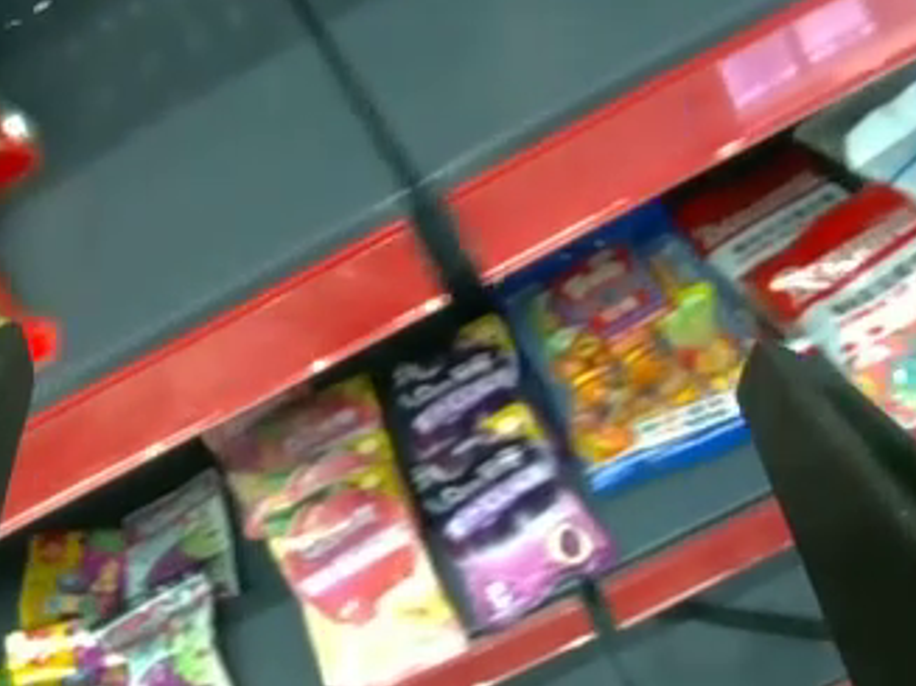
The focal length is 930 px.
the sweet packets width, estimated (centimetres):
12.0
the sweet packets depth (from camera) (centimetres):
73.9
